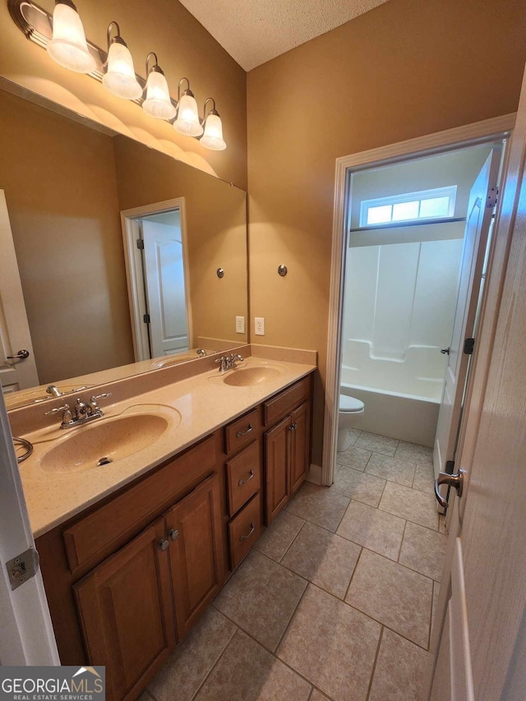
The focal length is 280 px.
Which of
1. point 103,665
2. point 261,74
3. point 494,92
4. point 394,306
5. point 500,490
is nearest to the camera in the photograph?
point 500,490

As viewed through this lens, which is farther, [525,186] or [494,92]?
[494,92]

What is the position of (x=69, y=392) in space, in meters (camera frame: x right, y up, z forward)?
(-0.78, -0.17, 1.13)

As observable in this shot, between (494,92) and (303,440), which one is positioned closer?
(494,92)

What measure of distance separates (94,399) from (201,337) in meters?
0.79

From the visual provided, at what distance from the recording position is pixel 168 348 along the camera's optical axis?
1571 millimetres

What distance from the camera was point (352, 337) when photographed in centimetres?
353

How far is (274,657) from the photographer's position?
107cm

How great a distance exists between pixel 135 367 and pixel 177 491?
666mm

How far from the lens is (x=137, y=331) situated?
140 centimetres

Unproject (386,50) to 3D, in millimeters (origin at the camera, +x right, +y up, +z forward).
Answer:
(619, 1500, 1394)

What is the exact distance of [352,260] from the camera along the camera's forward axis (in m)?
3.40

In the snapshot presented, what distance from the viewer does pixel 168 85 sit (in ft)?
4.51

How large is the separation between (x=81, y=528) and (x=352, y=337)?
3308mm

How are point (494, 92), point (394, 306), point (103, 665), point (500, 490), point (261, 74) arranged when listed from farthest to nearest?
point (394, 306), point (261, 74), point (494, 92), point (103, 665), point (500, 490)

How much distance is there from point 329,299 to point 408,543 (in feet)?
4.79

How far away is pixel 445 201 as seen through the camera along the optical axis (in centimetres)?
271

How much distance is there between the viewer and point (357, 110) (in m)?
1.51

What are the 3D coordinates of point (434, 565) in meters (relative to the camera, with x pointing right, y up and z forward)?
(0.87, -1.10, 1.42)

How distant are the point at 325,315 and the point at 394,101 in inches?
44.9

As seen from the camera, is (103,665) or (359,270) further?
(359,270)

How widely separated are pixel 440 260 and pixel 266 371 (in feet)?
7.62

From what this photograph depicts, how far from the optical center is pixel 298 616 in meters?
1.21
